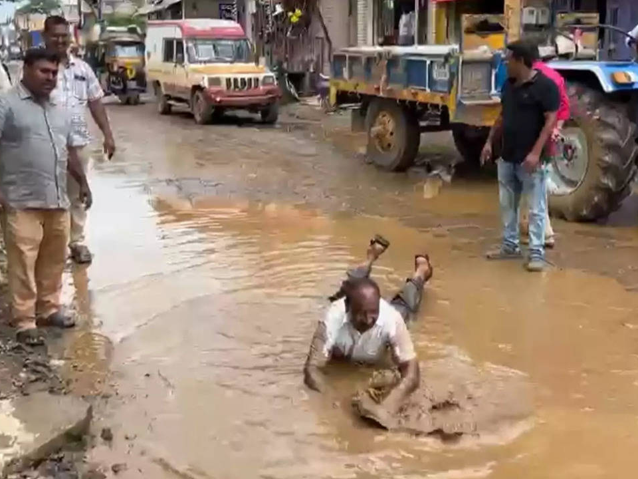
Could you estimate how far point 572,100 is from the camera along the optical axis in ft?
27.1

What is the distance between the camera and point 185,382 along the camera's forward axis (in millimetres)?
4763

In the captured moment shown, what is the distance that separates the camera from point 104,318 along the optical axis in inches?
229

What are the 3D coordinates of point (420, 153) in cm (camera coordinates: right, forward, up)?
(148, 1355, 126)

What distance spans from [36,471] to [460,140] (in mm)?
9146

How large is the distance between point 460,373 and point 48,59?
2775 mm

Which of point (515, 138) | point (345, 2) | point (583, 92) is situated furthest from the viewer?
point (345, 2)

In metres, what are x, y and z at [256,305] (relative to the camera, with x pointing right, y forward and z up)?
(-0.41, 6.08, -0.43)

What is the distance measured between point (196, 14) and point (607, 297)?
2691 cm

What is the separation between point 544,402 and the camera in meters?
4.47

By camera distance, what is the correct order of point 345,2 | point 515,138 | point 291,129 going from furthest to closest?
point 345,2 → point 291,129 → point 515,138

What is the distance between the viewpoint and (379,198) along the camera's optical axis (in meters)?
9.99

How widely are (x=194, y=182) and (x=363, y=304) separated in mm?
6899

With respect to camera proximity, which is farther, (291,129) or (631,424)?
(291,129)

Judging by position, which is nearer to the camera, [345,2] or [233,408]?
[233,408]

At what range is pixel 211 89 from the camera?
18222 mm

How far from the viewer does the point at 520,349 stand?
524 cm

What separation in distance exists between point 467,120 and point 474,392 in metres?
5.61

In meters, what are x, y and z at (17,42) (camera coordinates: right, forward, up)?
(-25.17, 77.41, 16.46)

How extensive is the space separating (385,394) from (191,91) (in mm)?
15488

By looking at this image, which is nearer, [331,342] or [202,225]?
[331,342]

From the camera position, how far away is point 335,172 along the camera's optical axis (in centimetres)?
1184

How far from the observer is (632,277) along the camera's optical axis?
671cm
